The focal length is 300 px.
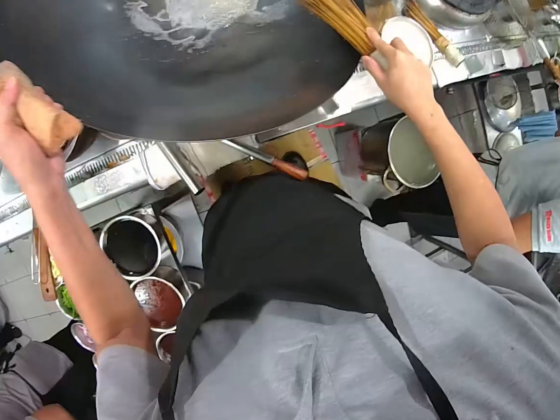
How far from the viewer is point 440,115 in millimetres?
383

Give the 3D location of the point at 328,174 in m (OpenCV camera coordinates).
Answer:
(0.255, -0.182, 1.546)

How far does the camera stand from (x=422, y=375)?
15.1 centimetres

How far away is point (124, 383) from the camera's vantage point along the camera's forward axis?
251 mm

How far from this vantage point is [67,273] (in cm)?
27.5

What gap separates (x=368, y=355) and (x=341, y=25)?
50.4cm

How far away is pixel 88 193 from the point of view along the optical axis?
700mm

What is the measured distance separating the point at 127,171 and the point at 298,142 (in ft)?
3.195

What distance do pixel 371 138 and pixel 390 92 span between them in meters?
0.691

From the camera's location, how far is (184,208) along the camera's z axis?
1.284 m

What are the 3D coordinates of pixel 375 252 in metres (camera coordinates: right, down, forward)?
(0.098, 0.044, 0.293)

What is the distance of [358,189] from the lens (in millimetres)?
1596

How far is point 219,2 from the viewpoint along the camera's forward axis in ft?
1.865

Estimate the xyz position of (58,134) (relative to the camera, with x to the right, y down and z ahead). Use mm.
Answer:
(-215, -70, 226)

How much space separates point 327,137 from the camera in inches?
60.68
